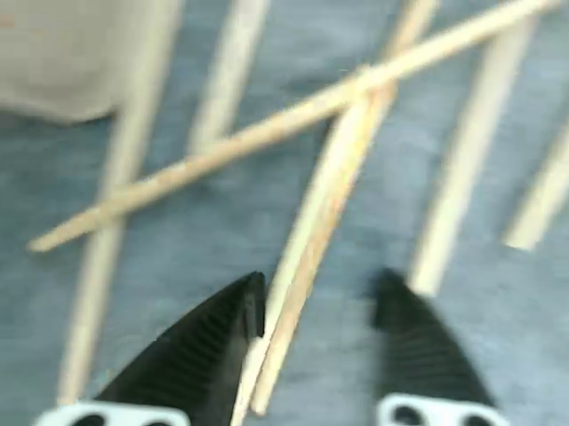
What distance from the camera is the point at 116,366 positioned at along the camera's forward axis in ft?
0.46

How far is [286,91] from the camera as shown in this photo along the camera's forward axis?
131mm

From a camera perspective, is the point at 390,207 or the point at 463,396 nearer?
the point at 463,396

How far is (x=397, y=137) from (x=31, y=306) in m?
0.14

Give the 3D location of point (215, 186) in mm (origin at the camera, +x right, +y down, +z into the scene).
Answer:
(-27, -9, 133)

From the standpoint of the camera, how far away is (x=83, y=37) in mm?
131

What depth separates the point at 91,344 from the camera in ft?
0.46

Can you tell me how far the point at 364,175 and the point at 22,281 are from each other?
4.73 inches

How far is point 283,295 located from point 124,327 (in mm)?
56

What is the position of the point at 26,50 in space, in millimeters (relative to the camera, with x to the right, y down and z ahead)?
(-89, -53, 132)

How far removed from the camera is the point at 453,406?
76 mm

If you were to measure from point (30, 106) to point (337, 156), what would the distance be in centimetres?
10.3

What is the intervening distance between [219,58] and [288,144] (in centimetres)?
3.6

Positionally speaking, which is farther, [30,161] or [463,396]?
[30,161]

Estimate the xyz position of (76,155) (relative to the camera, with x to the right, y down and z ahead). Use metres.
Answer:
(-0.074, -0.019, 0.134)

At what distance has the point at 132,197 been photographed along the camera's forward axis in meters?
0.13

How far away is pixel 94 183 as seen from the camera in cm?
13.5

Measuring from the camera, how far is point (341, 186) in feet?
0.43

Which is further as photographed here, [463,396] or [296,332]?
[296,332]

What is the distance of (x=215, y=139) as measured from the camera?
13.3cm
